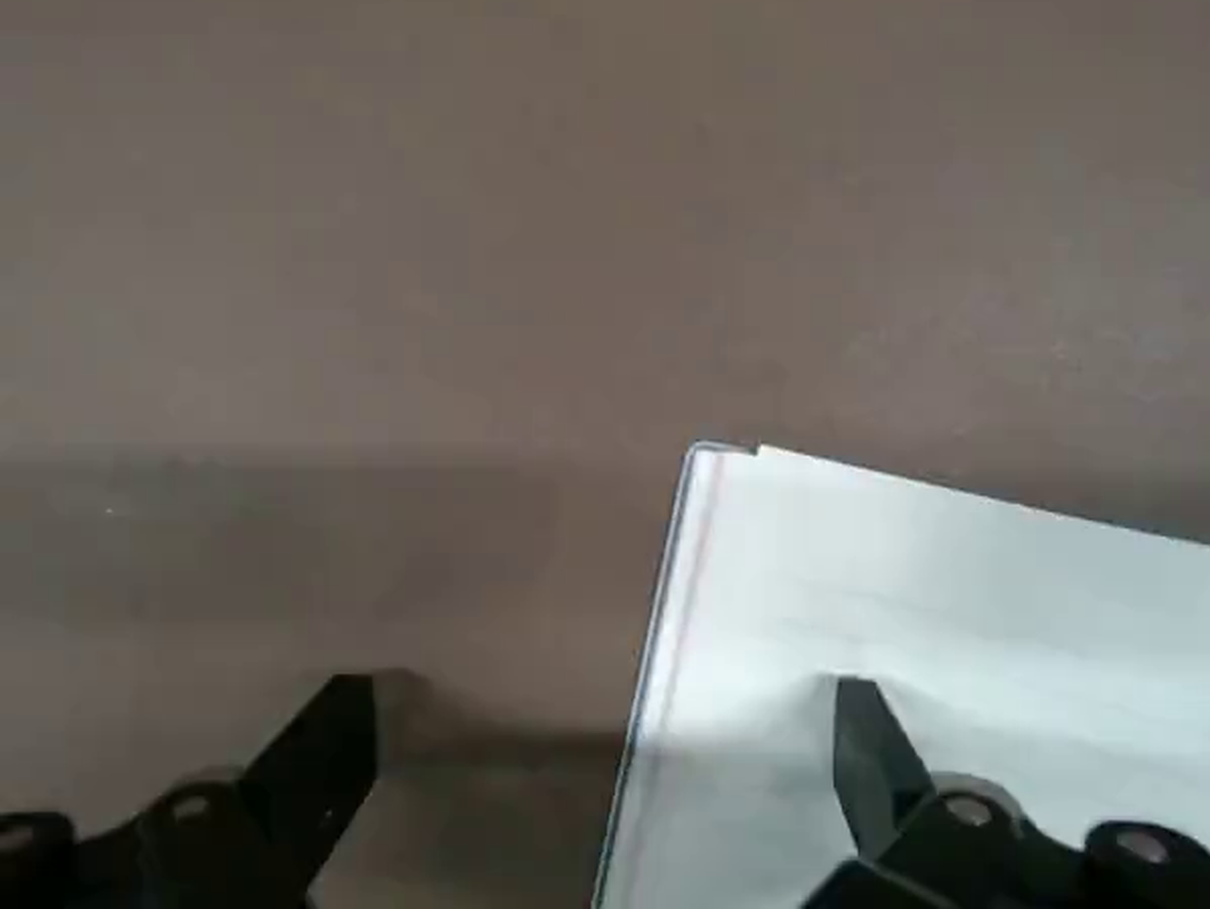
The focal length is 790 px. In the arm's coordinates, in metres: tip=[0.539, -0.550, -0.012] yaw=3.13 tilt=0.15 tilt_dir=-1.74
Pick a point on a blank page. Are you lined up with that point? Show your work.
Blank page: at (1081, 665)
Spot straight below the gripper: (609, 688)
Error right in the image ≈ 0.085 m
Error up in the image ≈ 0.009 m
Image right, in the arm's axes = (cos(yaw), sin(yaw)) = (cos(3.13), sin(3.13)) = (-1.000, 0.012)
Image up, in the arm's axes = (-sin(yaw), cos(yaw)) = (-0.012, -1.000)
Move = error right × image right + error up × image up = 0.085 × (-1.000, 0.012) + 0.009 × (-0.012, -1.000) = (-0.085, -0.008) m
New position = tip + move = (0.539, -0.550) + (-0.085, -0.008) = (0.454, -0.558) m
Length of the move = √((-0.085)² + (-0.008)²) = 0.085 m
Lined up (within 0.02 m)? 0.085 ≥ 0.02, so no
